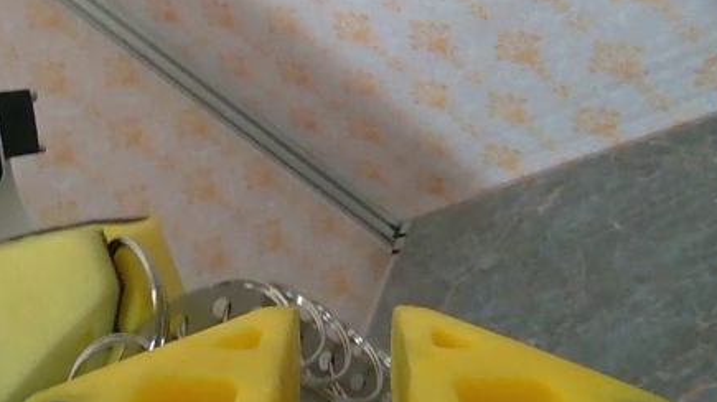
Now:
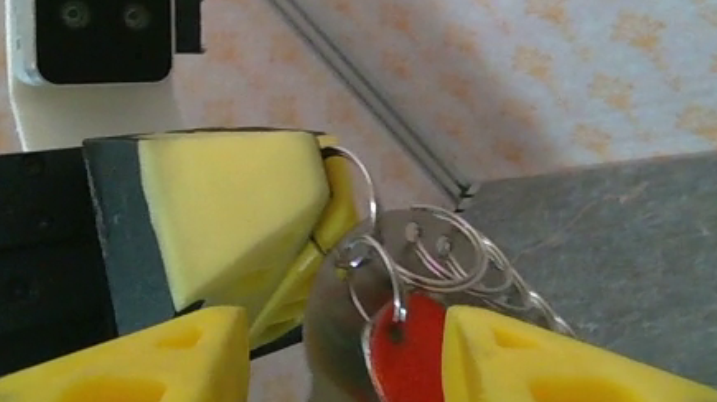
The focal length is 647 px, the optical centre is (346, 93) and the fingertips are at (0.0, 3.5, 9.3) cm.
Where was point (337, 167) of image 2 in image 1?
[124, 258]
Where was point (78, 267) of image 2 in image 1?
out of view
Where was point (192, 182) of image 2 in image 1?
out of view
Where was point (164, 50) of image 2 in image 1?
out of view
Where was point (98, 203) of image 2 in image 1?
out of view
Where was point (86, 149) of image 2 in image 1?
out of view
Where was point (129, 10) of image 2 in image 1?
out of view
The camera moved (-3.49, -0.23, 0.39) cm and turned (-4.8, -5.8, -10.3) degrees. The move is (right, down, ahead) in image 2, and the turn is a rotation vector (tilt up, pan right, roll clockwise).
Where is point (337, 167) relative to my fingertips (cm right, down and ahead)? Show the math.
Match in image 1: (124, 258)
Lens distortion: small
Without the rotation = (124, 258) rotated by (4.8, 5.8, 10.3) degrees = (178, 163)
Parallax in x = 178 − 337 = -159 px
Pixels from centre = 178 − 346 = -168 px
Depth = (focal length × move right − pixels from centre × move ahead) ÷ parallax = (647 × (-3.49) − (-168) × 0.39) ÷ (-159) = (-2258.03 − (-65.52)) ÷ (-159) = -2192.51 ÷ (-159) = 13.8 cm
Right of the camera = (x − centre x) × depth ÷ focal length = (337 − 346) × 13.8 ÷ 647 = -0.2 cm
Down from the camera = (y − centre y) × depth ÷ focal length = (167 − 93) × 13.8 ÷ 647 = 1.6 cm
From the fingertips = (right, down, depth) − fingertips = (-0.2, 1.6, 13.8) − (0.0, 3.5, 9.3) = (-0.2, -1.9, 4.5) cm
Is that point where the fingertips would close? no
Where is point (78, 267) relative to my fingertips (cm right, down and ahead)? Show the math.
Match in image 1: out of view, so can't triangulate
Depth by eye ≈ 16.6 cm
Right of the camera = (x − centre x) × depth ÷ focal length = (78 − 346) × 16.6 ÷ 647 = -6.9 cm
Down from the camera = (y − centre y) × depth ÷ focal length = (267 − 93) × 16.6 ÷ 647 = 4.5 cm
From the fingertips = (right, down, depth) − fingertips = (-6.9, 4.5, 16.6) − (0.0, 3.5, 9.3) = (-6.9, 1.0, 7.3) cm
Is that point where the fingertips would close? no
